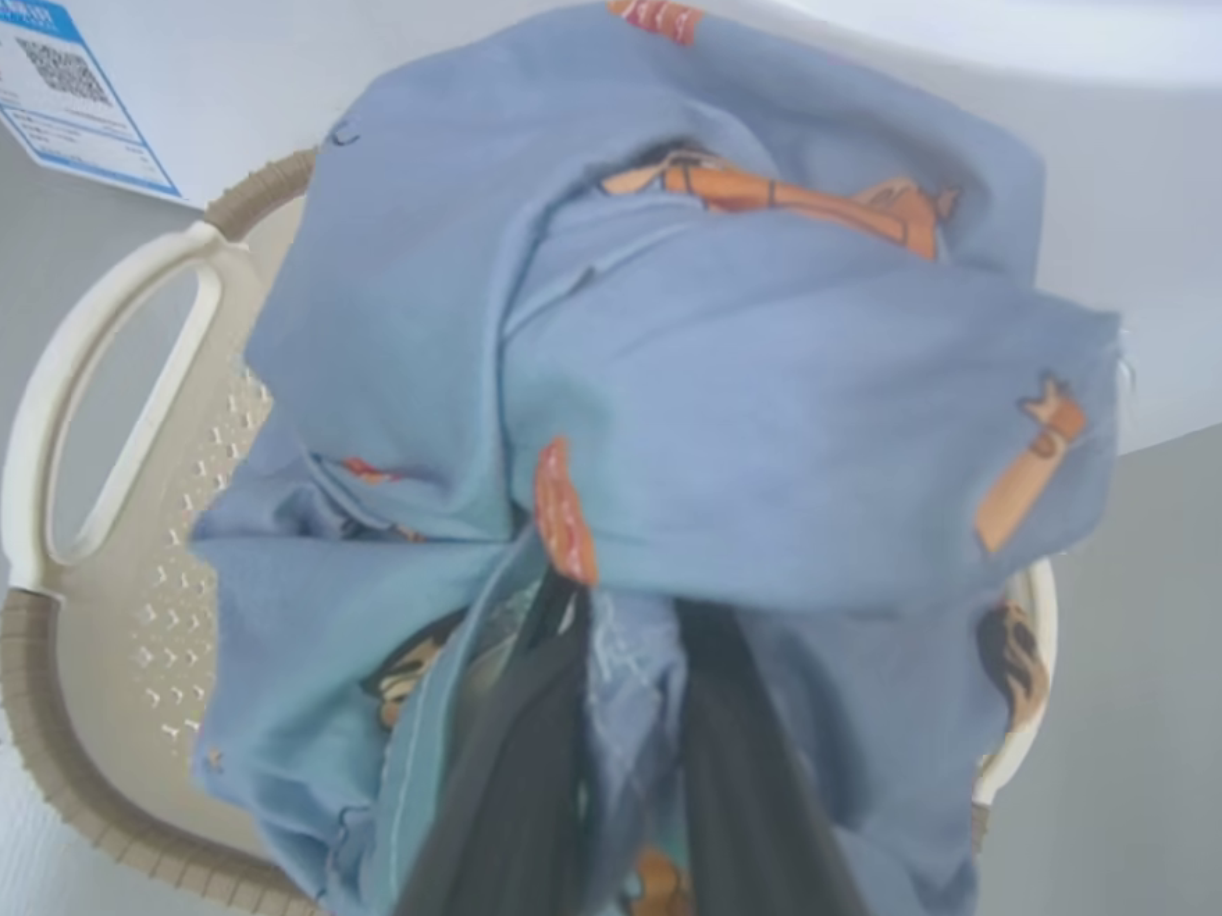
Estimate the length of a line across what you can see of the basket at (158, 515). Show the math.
Actual span ≈ 15.7 cm
Edges: (151, 240), (168, 881)
Span in the image = sqrt((168 - 151)^2 + (881 - 240)^2) = 641 px
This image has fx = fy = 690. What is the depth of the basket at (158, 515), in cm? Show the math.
Distance from the camera = focal length * actual span / span in the image = 690 * 15.7 / 641 = 16.9 cm
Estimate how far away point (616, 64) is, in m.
0.095
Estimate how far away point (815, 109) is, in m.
0.089
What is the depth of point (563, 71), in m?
0.097
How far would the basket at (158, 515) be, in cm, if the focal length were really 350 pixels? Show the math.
Distance from the camera = focal length * actual span / span in the image = 350 * 15.7 / 641 = 8.6 cm
